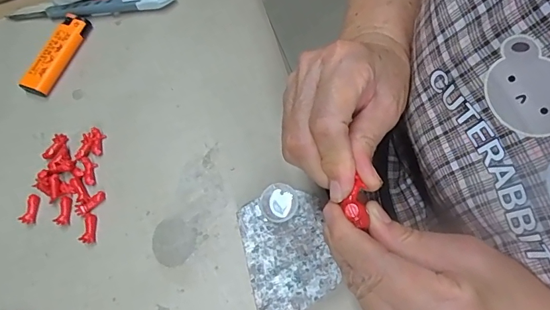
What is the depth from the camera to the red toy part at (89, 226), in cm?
29.9
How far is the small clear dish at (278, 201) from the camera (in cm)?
28.0
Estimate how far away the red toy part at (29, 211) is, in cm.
30.5
